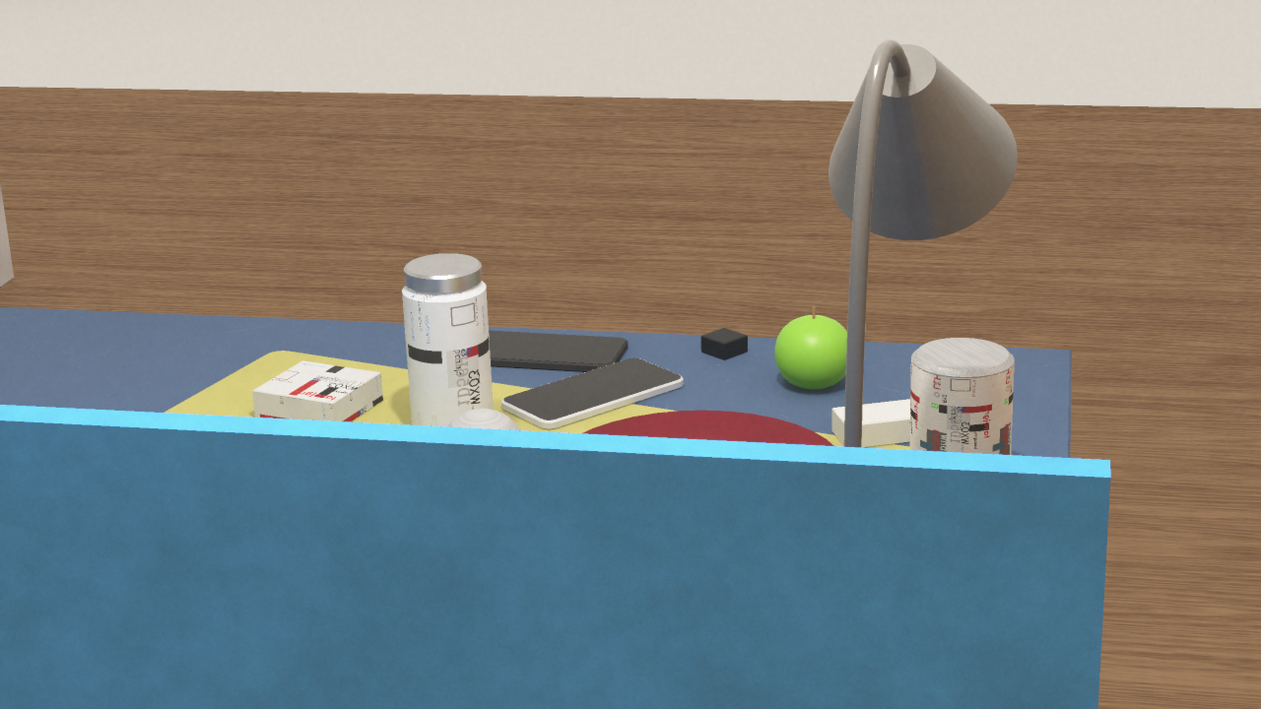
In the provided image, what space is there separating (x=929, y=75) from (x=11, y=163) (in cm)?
485.2

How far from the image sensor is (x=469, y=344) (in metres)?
1.63

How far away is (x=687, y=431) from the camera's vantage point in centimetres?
165.1

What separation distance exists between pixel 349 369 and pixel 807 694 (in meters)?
0.83

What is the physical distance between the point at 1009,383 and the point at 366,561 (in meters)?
0.62

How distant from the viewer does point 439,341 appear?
162.5 centimetres

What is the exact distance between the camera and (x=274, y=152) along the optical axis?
224.93 inches

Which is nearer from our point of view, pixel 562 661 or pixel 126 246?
pixel 562 661

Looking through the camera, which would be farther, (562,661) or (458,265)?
(458,265)

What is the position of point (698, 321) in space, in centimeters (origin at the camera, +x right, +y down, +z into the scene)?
(14.2, -6.8, 432.8)

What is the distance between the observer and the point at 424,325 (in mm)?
1624

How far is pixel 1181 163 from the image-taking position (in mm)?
5322

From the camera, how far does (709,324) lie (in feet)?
14.14

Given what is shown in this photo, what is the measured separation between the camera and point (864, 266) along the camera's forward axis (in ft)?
3.83

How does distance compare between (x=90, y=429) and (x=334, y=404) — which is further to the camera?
(x=334, y=404)

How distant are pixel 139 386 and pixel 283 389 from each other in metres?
0.17

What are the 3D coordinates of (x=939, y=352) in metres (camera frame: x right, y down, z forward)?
(0.225, -0.002, 1.518)

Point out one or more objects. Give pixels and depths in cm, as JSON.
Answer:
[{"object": "phone", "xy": [591, 393], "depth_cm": 173.9}, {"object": "block", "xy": [724, 344], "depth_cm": 181.8}]
